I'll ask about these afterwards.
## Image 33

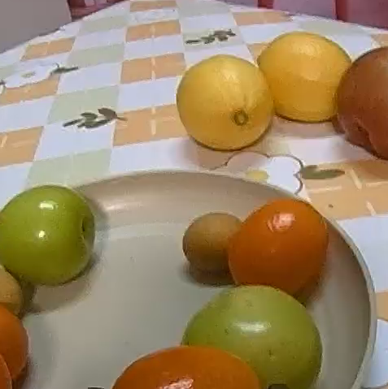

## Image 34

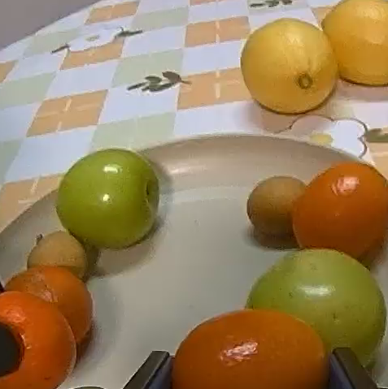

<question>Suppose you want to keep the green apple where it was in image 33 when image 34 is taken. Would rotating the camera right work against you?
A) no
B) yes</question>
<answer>A</answer>
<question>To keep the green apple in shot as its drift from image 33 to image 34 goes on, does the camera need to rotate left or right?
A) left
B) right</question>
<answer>B</answer>
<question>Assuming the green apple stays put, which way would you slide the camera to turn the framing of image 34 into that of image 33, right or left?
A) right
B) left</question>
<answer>A</answer>
